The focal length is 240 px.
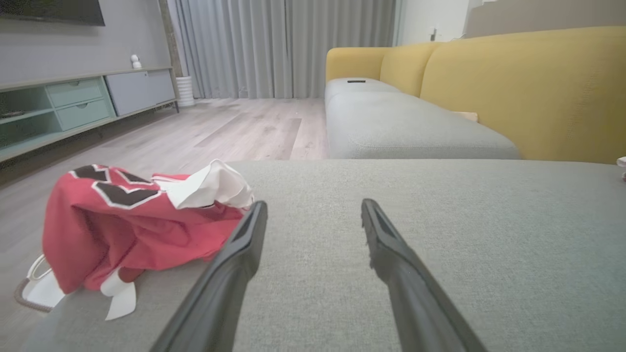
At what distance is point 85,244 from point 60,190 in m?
0.05

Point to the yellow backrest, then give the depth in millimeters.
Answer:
(513, 93), 814 millimeters

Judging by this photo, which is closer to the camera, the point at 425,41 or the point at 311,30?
the point at 425,41

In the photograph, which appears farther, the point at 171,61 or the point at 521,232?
the point at 171,61

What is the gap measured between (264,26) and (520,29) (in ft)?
10.36

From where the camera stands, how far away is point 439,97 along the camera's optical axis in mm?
1372

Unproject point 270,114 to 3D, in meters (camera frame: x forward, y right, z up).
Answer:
(2.720, -0.486, 0.822)

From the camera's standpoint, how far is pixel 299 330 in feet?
0.67

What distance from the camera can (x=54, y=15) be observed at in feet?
5.25

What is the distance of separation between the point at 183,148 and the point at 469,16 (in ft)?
7.29

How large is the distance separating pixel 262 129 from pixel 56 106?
139.1 cm

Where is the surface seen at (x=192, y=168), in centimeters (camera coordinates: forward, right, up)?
(141.5, -71.4, 10.9)

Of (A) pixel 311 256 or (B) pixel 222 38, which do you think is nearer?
(A) pixel 311 256

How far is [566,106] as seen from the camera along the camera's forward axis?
2.073 ft

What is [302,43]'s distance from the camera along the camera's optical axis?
3.44 meters

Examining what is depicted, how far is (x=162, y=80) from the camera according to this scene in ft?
8.20

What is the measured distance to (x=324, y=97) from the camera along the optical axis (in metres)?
3.76

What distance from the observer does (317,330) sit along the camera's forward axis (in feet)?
0.67
